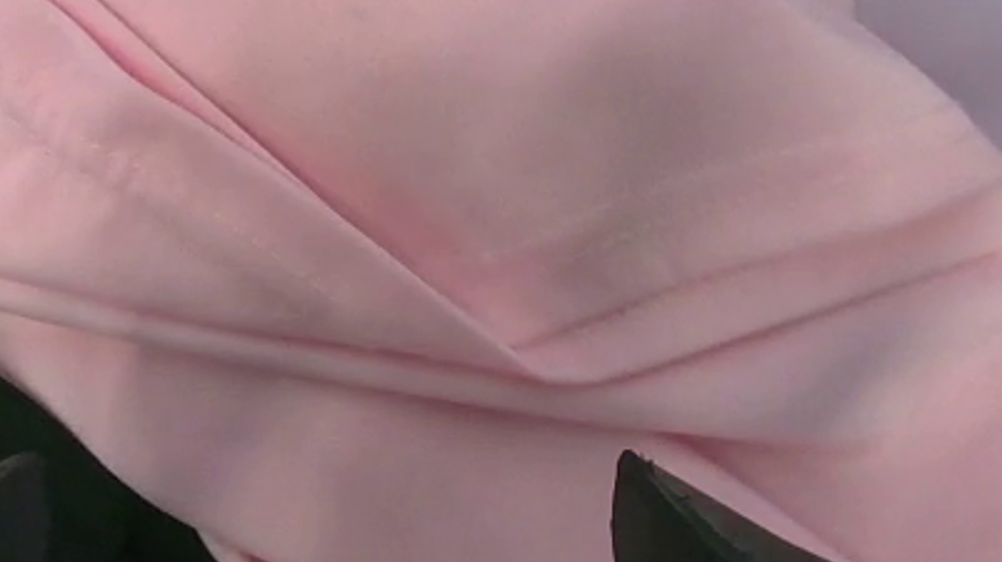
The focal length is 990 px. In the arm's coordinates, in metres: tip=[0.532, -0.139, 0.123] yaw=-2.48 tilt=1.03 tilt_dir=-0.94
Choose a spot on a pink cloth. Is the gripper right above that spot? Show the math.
Pink cloth: pixel (403, 143)
Going straight down, the gripper lands at: (324, 488)
Error right in the image ~ 0.013 m
Error up in the image ~ 0.058 m
Image right, in the arm's axes = (cos(yaw), sin(yaw)) = (cos(-2.48), sin(-2.48)) = (-0.789, -0.614)
Image up, in the arm's axes = (-sin(yaw), cos(yaw)) = (0.614, -0.789)
Move = error right * image right + error up * image up = 0.013 * (-0.789, -0.614) + 0.058 * (0.614, -0.789) = (0.025, -0.054) m
New position = tip + move = (0.532, -0.139) + (0.025, -0.054) = (0.557, -0.193) m
Distance to move = sqrt(0.025**2 + (-0.054)**2) = 0.060 m
Lined up (within 0.02 m)? 0.060 >= 0.02, so no
